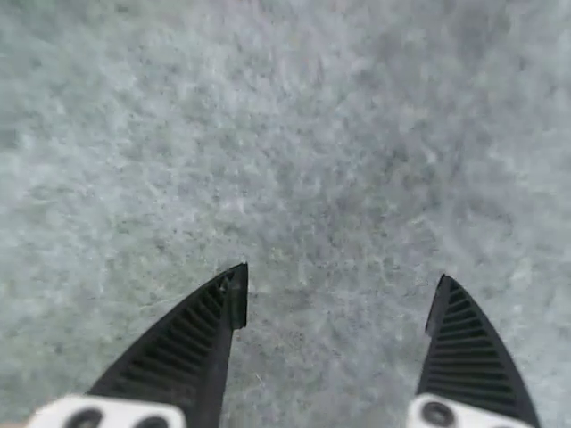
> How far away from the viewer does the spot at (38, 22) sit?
Approximately 14.0 centimetres
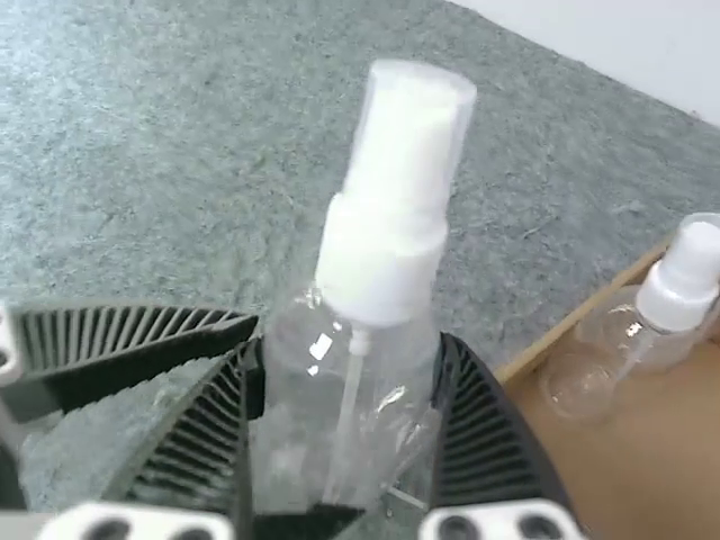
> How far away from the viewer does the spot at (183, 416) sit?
Approximately 9.6 centimetres
